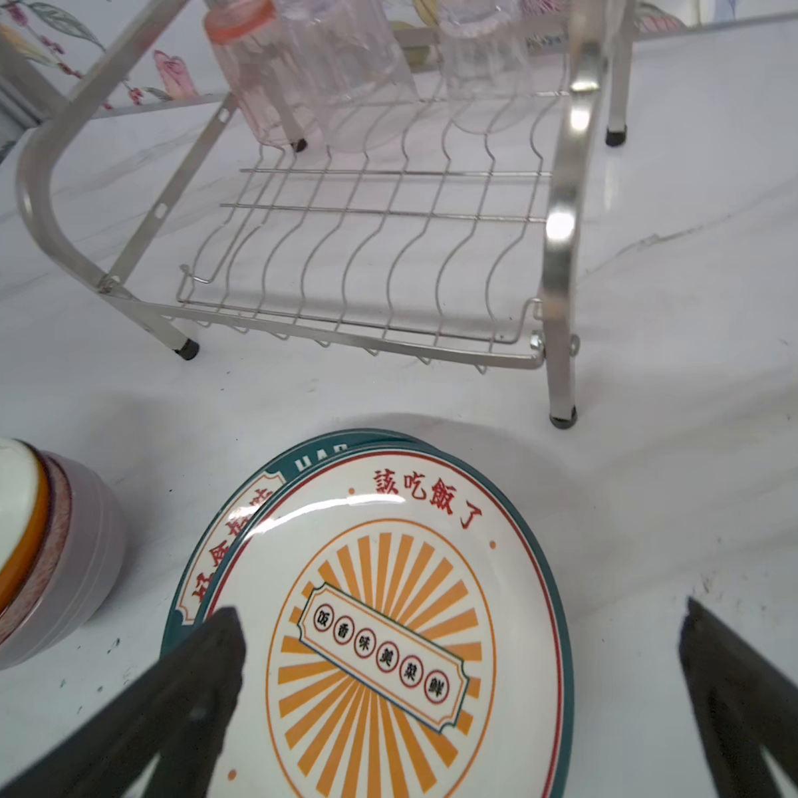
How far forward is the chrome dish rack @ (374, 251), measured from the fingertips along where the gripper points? 12.4 in
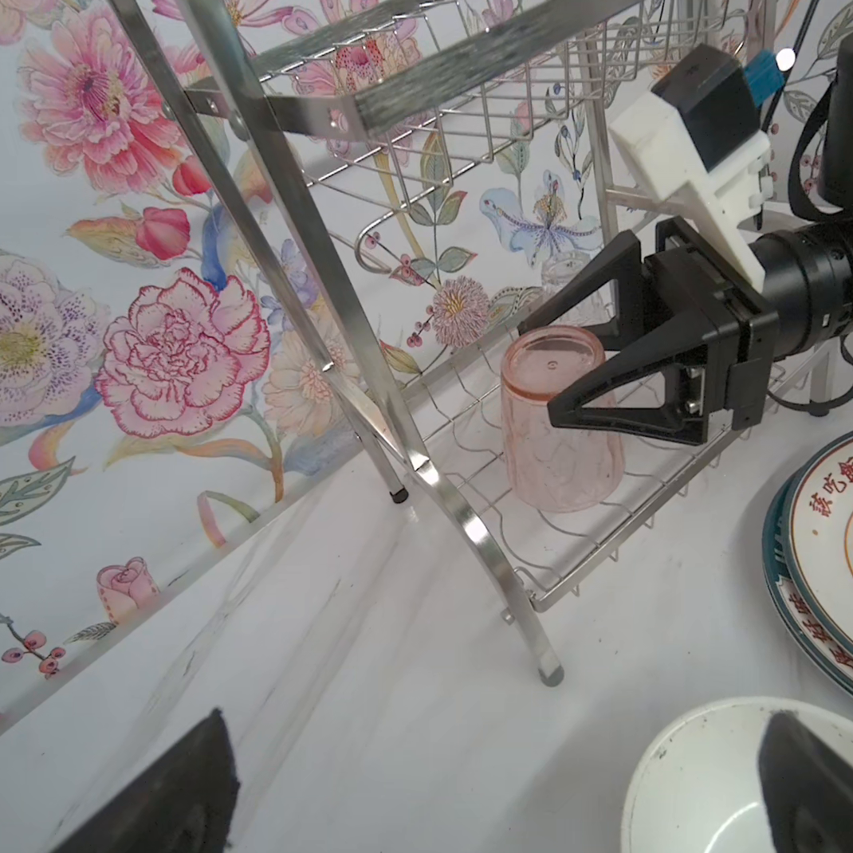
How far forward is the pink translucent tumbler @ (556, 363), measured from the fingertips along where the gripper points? 8.2 in
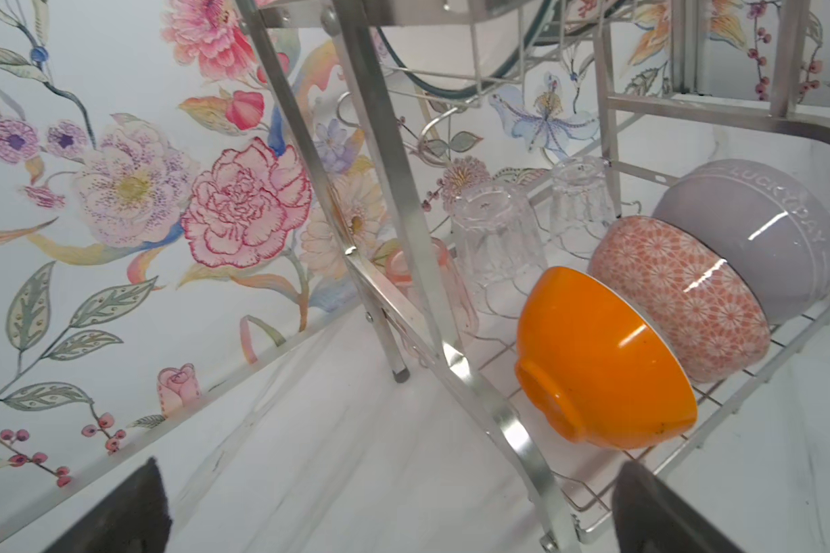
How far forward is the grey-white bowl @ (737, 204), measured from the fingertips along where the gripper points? 8.1 in
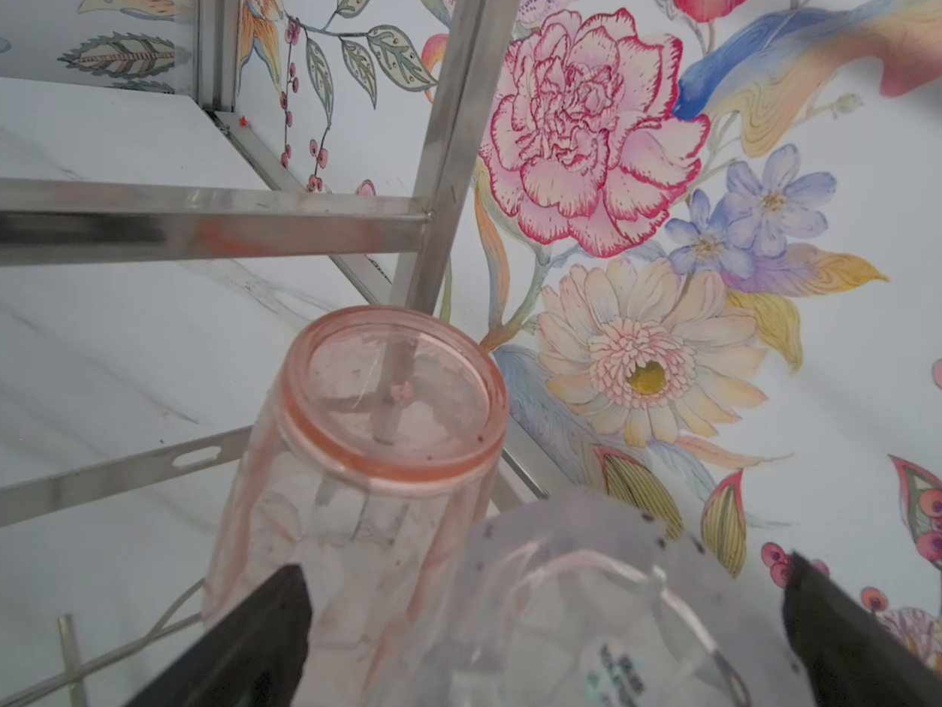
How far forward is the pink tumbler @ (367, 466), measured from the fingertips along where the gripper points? 0.7 in
